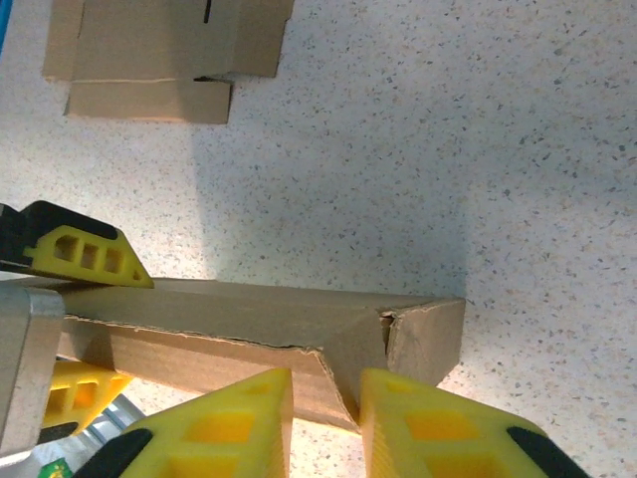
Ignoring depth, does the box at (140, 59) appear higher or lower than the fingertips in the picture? In the picture, the box at (140, 59) appears higher than the fingertips.
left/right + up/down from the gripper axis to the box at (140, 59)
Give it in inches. Move 7.1 in left and 2.6 in up.
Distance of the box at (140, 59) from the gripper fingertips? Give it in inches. That's about 15.9 in.
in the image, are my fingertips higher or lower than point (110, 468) In the image, the fingertips appear higher than point (110, 468).
